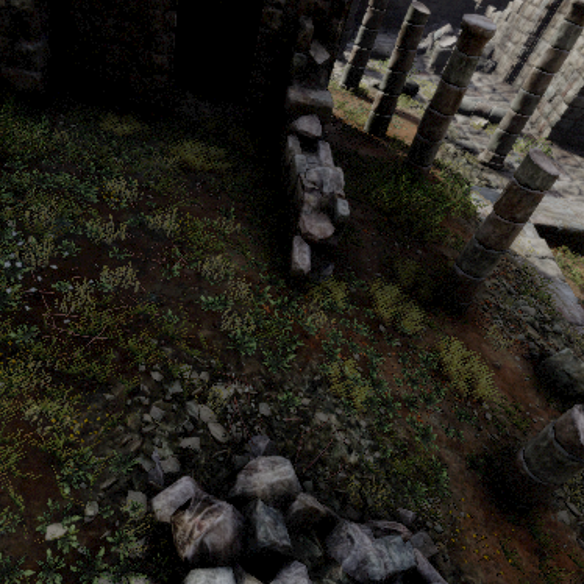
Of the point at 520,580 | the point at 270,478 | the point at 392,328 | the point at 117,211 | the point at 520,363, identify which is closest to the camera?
the point at 270,478

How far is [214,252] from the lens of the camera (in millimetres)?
6773

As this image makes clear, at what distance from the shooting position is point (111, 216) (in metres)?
6.18

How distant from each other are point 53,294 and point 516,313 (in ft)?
26.5

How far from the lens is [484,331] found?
345 inches

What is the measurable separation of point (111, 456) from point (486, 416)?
5.18 metres

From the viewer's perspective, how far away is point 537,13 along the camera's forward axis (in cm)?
2034

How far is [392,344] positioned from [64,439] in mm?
4604

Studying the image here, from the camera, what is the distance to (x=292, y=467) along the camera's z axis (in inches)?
191

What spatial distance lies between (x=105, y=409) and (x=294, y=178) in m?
4.75

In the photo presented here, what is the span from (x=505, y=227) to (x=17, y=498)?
23.4ft

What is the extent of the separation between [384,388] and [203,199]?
3.90 metres

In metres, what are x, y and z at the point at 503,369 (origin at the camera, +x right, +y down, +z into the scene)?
(3.18, 1.25, 8.19)

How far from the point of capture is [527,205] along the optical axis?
7.57 metres

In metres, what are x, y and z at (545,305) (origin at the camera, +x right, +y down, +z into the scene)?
(4.76, 0.34, 10.46)

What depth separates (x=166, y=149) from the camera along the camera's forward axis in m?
8.78

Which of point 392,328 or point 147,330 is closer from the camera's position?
point 147,330

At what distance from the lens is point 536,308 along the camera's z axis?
1025 centimetres

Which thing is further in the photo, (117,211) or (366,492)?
(117,211)

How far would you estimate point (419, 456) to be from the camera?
6.01 m

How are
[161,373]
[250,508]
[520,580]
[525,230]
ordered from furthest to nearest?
[525,230] → [520,580] → [161,373] → [250,508]

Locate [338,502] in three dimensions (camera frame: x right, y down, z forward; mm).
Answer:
(460, 2207, 5138)

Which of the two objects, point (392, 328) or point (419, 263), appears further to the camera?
point (419, 263)
